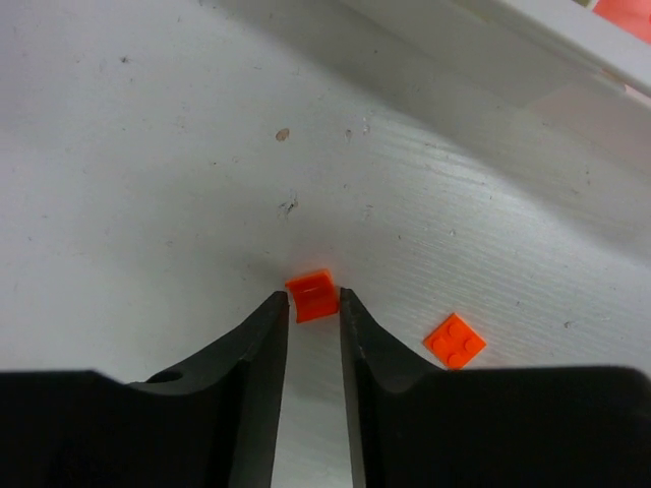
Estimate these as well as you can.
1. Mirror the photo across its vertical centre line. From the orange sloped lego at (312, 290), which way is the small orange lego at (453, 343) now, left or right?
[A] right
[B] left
B
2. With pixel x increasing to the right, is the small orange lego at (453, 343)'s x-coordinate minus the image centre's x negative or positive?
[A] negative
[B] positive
B
